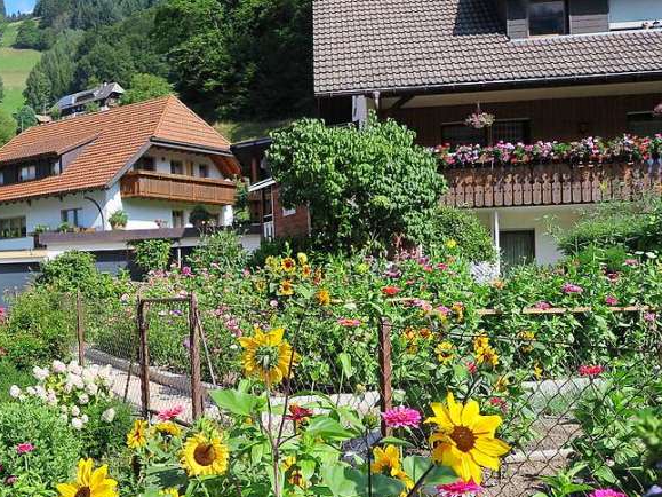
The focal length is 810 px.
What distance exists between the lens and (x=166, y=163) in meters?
35.9

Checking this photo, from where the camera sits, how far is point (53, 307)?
12918 millimetres

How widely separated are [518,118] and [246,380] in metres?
19.2

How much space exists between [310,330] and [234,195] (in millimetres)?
31301

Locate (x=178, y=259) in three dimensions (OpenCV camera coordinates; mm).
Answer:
(-5230, 370, 27514)

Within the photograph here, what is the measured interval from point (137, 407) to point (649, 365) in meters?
4.18

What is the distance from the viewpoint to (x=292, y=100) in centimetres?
4973

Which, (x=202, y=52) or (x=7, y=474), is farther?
(x=202, y=52)

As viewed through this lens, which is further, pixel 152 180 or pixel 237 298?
pixel 152 180

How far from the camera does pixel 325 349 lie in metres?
7.94

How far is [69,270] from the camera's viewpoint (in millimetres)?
21769

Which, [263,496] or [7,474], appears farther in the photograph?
[7,474]

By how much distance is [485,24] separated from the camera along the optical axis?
21.5m

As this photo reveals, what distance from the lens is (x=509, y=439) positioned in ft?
16.8

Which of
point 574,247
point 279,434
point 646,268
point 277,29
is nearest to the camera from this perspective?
point 279,434

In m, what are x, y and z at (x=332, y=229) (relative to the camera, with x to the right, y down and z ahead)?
(0.00, -0.32, 14.52)

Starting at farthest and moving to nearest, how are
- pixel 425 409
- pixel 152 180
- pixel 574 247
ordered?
pixel 152 180 > pixel 574 247 > pixel 425 409

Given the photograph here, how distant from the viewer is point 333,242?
1458 centimetres

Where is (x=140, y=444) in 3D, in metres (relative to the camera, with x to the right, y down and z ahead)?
(-0.73, 0.75, 3.01)

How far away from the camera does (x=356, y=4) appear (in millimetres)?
22630

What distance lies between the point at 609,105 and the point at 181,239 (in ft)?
48.5

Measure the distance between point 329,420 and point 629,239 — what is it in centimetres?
1391

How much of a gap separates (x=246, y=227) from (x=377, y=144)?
18.5 meters
